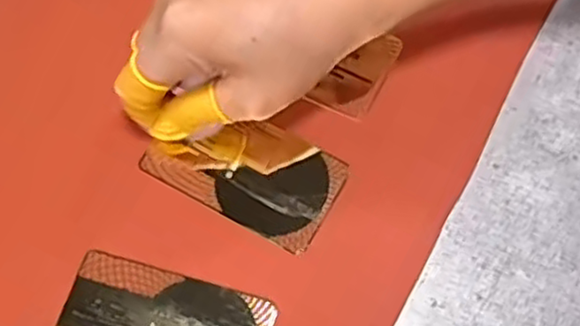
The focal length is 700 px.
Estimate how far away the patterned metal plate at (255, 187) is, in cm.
31.7
